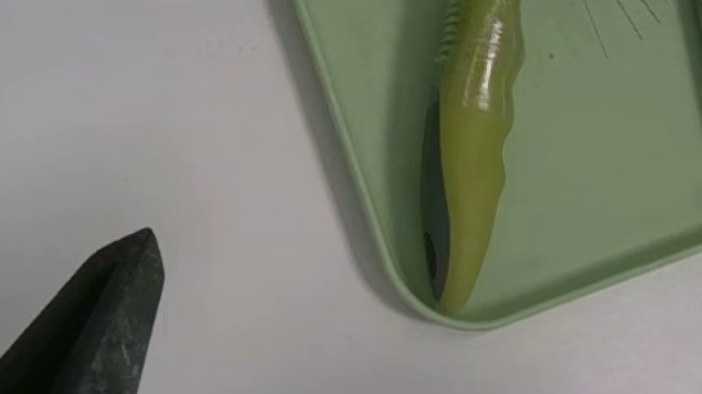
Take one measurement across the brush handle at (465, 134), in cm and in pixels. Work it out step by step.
Actual size ≈ 2.5 cm
Edge pixels: (428, 129), (504, 141)
Size in pixels = √((504 − 428)² + (141 − 129)²) = 77 px
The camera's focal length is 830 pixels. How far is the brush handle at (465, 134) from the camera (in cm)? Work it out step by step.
Depth = focal length × actual size ÷ size in pixels = 830 × 2.5 ÷ 77 = 26.9 cm
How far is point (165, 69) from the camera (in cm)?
27.9
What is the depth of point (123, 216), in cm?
27.5
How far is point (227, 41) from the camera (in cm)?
28.3
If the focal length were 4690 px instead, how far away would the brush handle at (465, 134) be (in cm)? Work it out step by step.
Depth = focal length × actual size ÷ size in pixels = 4690 × 2.5 ÷ 77 = 152.3 cm
